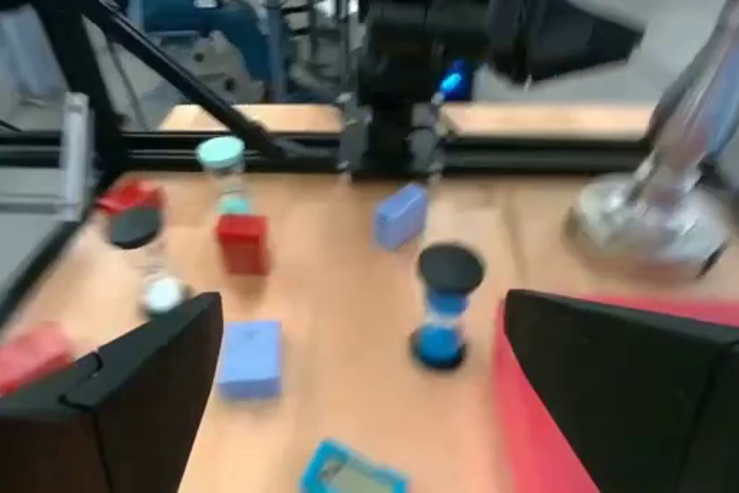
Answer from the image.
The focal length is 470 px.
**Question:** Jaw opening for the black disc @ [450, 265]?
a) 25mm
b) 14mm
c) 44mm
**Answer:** c) 44mm

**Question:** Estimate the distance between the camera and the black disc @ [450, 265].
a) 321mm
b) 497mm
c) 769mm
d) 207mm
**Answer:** a) 321mm

